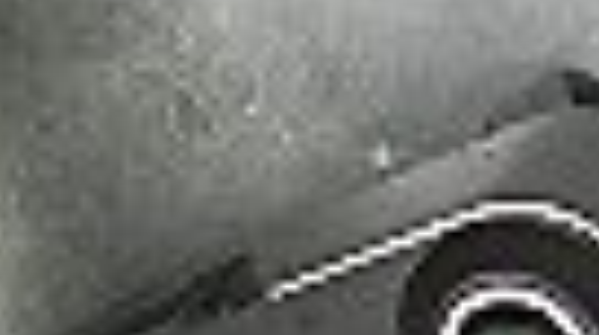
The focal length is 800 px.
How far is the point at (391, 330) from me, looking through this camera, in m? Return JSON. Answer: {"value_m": 0.332}
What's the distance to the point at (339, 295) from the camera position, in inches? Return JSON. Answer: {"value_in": 13.6}
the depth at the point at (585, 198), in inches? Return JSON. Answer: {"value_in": 12.1}
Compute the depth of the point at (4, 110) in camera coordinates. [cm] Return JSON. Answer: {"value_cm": 78.1}
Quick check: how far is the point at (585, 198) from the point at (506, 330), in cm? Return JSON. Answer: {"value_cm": 6.0}
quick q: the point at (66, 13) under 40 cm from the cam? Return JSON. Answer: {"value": false}
